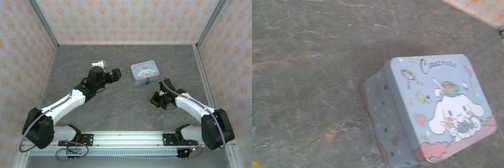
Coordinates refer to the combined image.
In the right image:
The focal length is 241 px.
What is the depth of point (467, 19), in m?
0.628
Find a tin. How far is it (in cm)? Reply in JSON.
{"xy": [430, 112], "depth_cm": 28.5}
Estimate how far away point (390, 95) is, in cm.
28.5
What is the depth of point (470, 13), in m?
0.704
